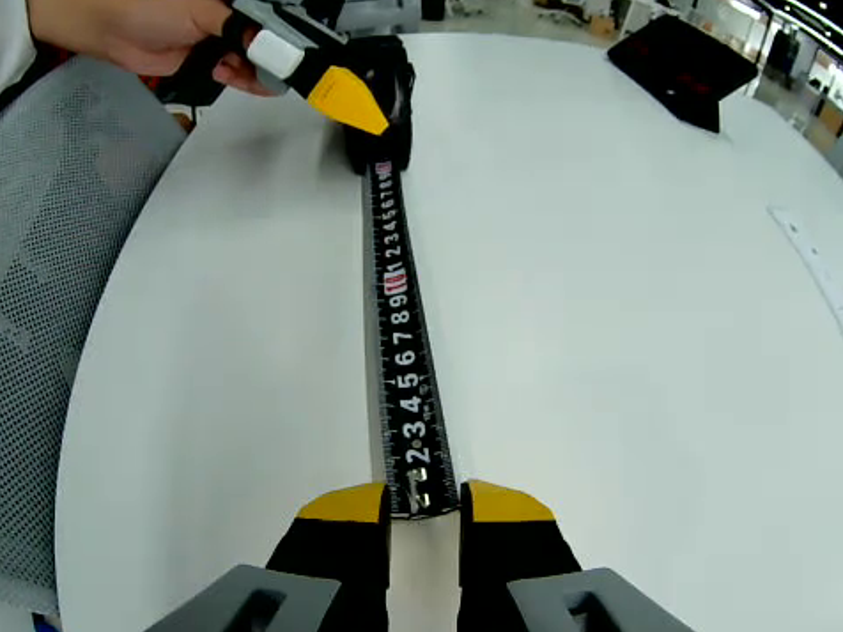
How far from the camera would you say the tape measure is (m)? Round it.

0.12 metres.

Could a parallel gripper set to 0.01 metres close around the tape measure? (Y/N)

N.

